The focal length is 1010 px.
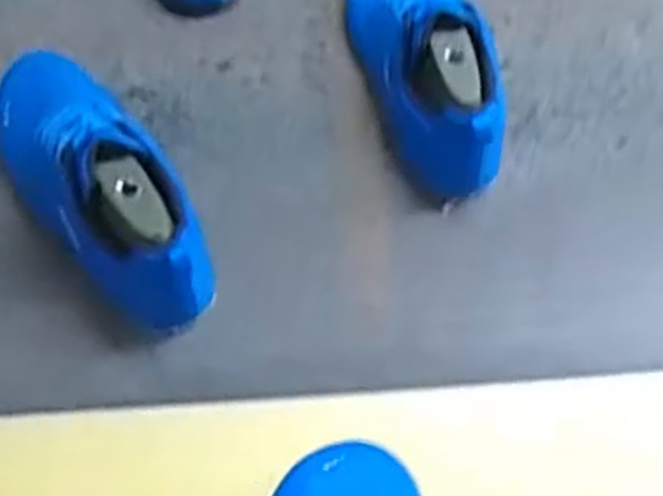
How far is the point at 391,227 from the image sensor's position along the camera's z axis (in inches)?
28.35

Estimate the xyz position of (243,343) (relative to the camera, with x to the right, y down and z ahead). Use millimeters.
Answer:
(-58, 64, 677)

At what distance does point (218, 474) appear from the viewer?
62.2 cm

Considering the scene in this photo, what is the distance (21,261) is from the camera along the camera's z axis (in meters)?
0.710

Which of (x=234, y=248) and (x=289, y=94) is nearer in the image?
(x=234, y=248)

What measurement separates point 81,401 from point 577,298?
334 millimetres

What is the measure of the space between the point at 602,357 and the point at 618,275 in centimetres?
6.2

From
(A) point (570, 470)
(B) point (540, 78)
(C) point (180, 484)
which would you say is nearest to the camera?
(A) point (570, 470)

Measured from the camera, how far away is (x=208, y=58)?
832 millimetres

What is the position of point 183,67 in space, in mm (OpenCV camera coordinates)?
(-118, -145, 830)

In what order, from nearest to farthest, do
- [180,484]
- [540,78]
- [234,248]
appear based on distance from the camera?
[180,484], [234,248], [540,78]

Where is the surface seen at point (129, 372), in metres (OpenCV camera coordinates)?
(-0.130, 0.080, 0.660)

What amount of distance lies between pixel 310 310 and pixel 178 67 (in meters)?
0.257

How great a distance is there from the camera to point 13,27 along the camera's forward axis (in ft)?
2.838

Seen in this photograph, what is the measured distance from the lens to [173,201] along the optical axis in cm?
66.0

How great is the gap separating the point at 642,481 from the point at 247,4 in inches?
20.58

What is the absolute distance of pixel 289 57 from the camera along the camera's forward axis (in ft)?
2.723

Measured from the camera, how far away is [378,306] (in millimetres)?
693

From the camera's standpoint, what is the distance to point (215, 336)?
67.8 cm

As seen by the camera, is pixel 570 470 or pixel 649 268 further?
pixel 649 268

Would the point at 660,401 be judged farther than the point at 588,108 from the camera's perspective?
No

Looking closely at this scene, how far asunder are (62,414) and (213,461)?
3.74 inches

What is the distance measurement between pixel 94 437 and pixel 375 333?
0.636 feet
